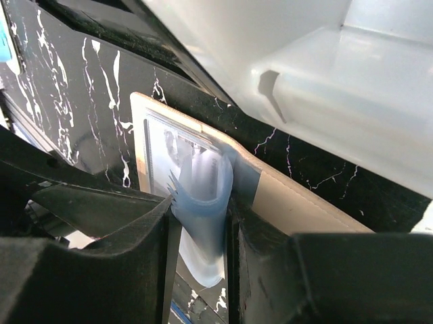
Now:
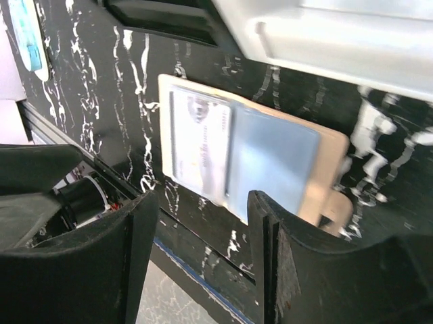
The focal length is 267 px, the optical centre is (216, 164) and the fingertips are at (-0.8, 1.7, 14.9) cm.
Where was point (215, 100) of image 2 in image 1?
[202, 143]
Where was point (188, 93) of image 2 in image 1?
[166, 126]
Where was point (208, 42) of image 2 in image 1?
[188, 79]
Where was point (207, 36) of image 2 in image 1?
[184, 73]
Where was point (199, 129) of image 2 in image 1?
[181, 175]
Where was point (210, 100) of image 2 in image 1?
[195, 142]
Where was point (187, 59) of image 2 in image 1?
[166, 79]
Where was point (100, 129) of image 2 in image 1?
[76, 138]
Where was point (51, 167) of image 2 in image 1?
out of view
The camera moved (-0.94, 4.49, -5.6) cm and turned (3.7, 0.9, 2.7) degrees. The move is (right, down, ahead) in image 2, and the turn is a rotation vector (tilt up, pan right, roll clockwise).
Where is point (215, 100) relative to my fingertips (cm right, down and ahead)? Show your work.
In image 1: (202, 143)
Lens distortion: small
Corrected for the turn = (202, 143) rotated by (-3.7, -0.9, -2.7) degrees = (197, 161)
Disparity in y = 161 - 100 = 61 px
Pixels from centre = 161 - 164 = -3 px
Depth = (focal length * move down - pixels from centre * move ahead) / disparity = (267 * 4.49 - (-3) * (-5.6)) / 61 = (1198.83 - 16.8) / 61 = 1182.03 / 61 = 19.4 cm
Right of the camera = (x - centre x) * depth / focal length = (215 - 216) * 19.4 / 267 = -0.1 cm
Down from the camera = (y - centre y) * depth / focal length = (100 - 164) * 19.4 / 267 = -4.7 cm
From the fingertips = (right, down, depth) - fingertips = (-0.1, -4.7, 19.4) - (-0.8, 1.7, 14.9) = (0.7, -6.4, 4.5) cm
Would closing now pinch that exact spot? no
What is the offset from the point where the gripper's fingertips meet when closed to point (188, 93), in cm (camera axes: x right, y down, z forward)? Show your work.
In image 1: (166, 126)
Lens distortion: small
Corrected for the turn = (166, 126) rotated by (-3.7, -0.9, -2.7) degrees = (161, 146)
Disparity in y = 146 - 93 = 53 px
Pixels from centre = 146 - 164 = -18 px
Depth = (focal length * move down - pixels from centre * move ahead) / disparity = (267 * 4.49 - (-18) * (-5.6)) / 53 = (1198.83 - 100.8) / 53 = 1098.03 / 53 = 20.7 cm
Right of the camera = (x - centre x) * depth / focal length = (188 - 216) * 20.7 / 267 = -2.2 cm
Down from the camera = (y - centre y) * depth / focal length = (93 - 164) * 20.7 / 267 = -5.5 cm
From the fingertips = (right, down, depth) - fingertips = (-2.2, -5.5, 20.7) - (-0.8, 1.7, 14.9) = (-1.4, -7.2, 5.8) cm
Would closing now pinch that exact spot? no
